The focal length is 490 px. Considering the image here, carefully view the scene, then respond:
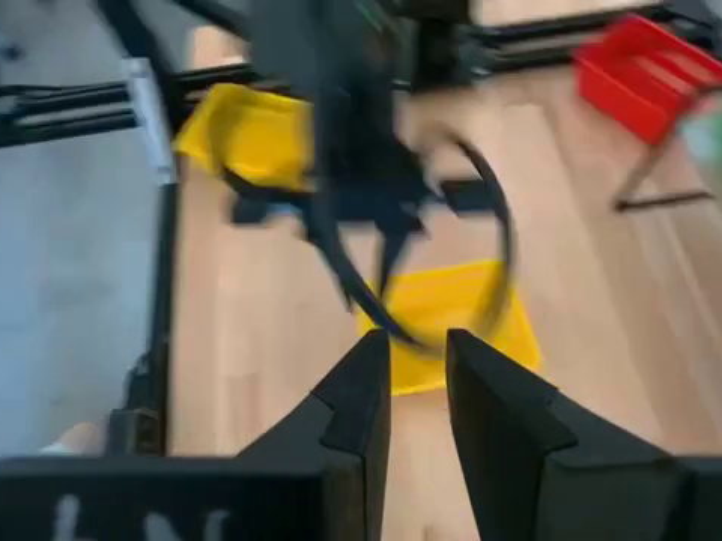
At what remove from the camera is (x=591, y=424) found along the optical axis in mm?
64

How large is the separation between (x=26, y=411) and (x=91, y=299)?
0.333m

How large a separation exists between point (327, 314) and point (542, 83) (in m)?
0.429

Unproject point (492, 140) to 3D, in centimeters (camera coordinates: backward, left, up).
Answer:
(-61.2, -16.7, 16.5)

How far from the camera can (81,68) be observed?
1905 millimetres

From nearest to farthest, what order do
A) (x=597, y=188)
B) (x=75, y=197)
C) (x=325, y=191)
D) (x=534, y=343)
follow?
(x=325, y=191) → (x=534, y=343) → (x=597, y=188) → (x=75, y=197)

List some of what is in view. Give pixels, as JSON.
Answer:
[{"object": "yellow basket", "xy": [453, 319]}]

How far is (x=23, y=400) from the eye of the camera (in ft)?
4.225

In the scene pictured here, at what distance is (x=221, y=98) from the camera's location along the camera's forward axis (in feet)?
2.021

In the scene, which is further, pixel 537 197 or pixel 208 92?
pixel 208 92

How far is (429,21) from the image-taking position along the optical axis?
0.606 meters

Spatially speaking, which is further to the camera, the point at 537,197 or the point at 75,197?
the point at 75,197

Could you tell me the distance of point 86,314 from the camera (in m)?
1.389

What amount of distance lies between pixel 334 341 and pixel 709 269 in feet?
1.338

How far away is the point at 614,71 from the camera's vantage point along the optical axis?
63.3 cm

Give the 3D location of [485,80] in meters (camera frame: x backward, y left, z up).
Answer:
(-0.657, -0.169, 0.259)

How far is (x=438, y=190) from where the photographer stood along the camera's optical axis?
0.338 meters

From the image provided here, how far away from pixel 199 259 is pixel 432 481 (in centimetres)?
35.2
